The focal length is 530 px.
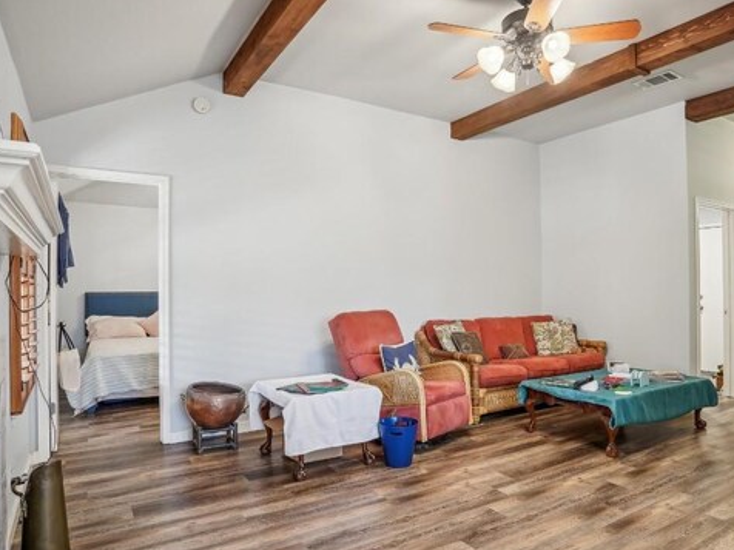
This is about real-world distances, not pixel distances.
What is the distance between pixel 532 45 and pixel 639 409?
101 inches

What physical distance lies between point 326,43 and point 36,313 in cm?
276

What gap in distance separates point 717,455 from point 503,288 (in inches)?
112

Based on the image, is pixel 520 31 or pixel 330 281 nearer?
pixel 520 31

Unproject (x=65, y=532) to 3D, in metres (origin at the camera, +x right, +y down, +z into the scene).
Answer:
(-1.30, 1.12, 2.40)

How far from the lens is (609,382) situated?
158 inches

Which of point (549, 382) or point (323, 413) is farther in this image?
point (549, 382)

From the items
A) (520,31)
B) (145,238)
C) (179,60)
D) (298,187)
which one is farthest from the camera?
(145,238)

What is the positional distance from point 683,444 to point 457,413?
175 cm

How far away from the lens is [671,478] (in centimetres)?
319

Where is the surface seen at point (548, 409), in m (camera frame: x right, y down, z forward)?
(1.81, 1.34, 5.14)

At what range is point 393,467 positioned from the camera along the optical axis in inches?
139

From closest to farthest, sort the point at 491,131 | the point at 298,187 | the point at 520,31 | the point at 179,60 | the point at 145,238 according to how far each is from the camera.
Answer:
the point at 520,31 → the point at 179,60 → the point at 298,187 → the point at 491,131 → the point at 145,238

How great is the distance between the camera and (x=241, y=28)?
3.59 m

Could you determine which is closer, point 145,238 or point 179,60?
point 179,60

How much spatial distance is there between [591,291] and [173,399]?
439 cm

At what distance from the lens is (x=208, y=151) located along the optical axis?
14.6 feet

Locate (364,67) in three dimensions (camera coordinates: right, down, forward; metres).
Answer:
(-0.01, -1.67, 4.27)

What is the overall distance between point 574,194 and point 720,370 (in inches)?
99.3

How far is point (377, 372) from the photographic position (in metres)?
4.33

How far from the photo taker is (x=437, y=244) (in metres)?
5.58

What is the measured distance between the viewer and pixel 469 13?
3388 mm

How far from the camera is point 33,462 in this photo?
12.7 feet
